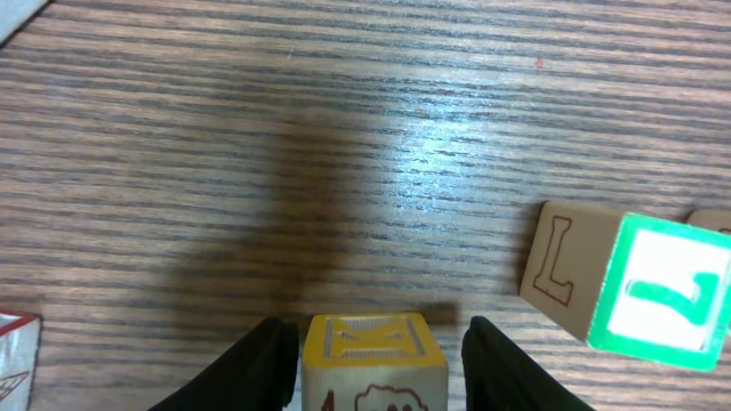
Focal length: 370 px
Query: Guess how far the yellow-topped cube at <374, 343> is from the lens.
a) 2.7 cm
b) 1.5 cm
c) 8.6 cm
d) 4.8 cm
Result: c
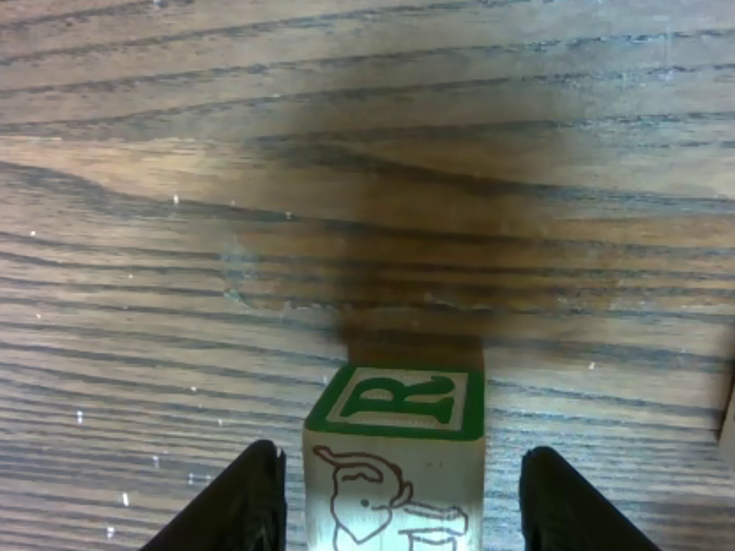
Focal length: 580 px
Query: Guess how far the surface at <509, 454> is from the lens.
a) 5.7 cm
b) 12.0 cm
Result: b
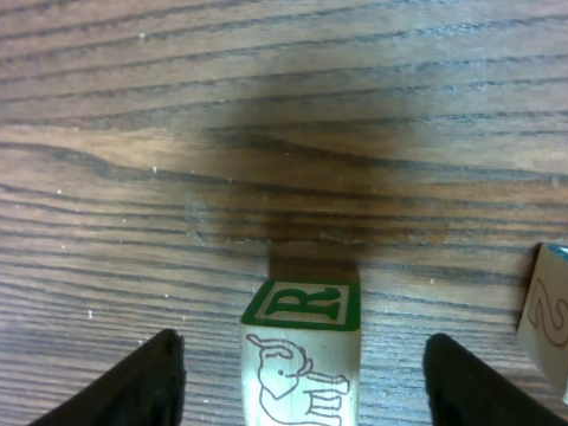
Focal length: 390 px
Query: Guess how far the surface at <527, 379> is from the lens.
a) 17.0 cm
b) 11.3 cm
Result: b
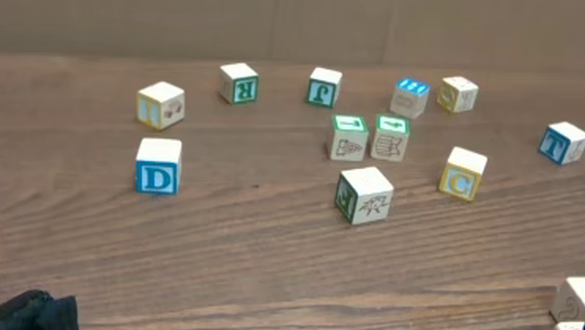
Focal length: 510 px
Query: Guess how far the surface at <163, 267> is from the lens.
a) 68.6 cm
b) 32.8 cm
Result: b
